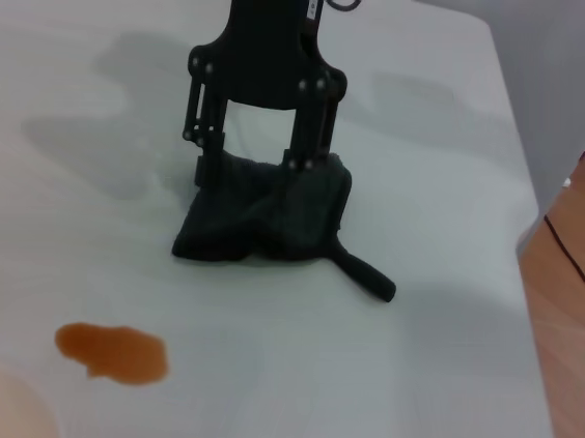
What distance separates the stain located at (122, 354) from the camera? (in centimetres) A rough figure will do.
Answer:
Looks like 31 centimetres.
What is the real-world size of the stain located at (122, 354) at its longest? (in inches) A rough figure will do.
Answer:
Around 2 inches, longest side.
